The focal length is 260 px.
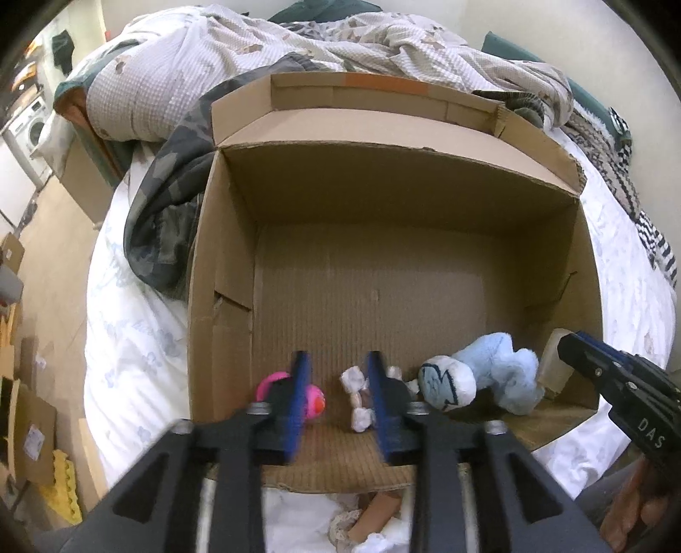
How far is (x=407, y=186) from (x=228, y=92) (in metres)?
0.259

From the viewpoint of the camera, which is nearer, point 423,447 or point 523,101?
point 423,447

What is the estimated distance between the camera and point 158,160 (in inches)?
7.58

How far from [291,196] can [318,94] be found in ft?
0.532

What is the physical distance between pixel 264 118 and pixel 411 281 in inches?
7.91

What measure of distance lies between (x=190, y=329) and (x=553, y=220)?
29.2cm

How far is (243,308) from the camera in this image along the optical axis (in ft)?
0.621

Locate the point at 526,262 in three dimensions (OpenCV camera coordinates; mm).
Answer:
(200, -28, 225)

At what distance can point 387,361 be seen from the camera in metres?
0.207

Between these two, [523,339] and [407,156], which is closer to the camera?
[407,156]

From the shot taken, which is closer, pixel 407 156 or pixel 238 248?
pixel 407 156

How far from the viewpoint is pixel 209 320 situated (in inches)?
4.99

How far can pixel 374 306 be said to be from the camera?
8.57 inches

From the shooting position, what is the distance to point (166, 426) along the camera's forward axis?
0.170m

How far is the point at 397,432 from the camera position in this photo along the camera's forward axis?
72 millimetres

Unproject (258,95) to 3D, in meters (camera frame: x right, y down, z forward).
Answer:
(-0.076, -0.187, 0.195)

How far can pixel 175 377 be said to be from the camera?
0.186 meters
